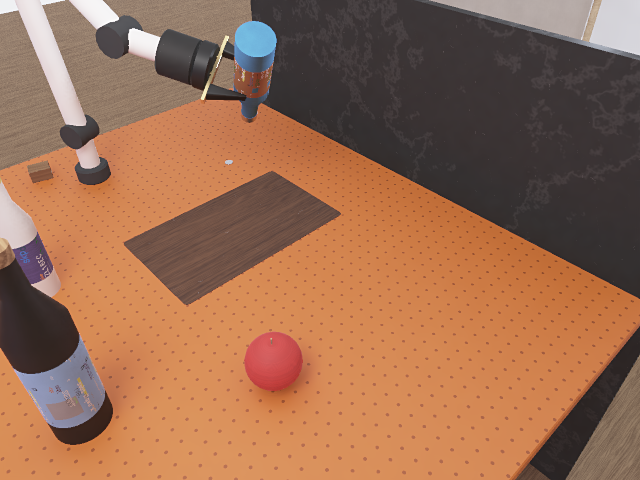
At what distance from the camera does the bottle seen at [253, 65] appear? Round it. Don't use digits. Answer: seventy-eight centimetres
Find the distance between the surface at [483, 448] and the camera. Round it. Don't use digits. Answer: sixty-seven centimetres
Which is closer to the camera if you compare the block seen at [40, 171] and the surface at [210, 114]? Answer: the block seen at [40, 171]
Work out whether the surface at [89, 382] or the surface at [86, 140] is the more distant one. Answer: the surface at [86, 140]
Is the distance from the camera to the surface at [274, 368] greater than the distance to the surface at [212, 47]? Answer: no
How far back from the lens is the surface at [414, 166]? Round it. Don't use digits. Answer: one hundred twenty-five centimetres
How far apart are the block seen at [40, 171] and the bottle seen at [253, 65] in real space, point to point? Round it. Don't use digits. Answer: sixty-three centimetres
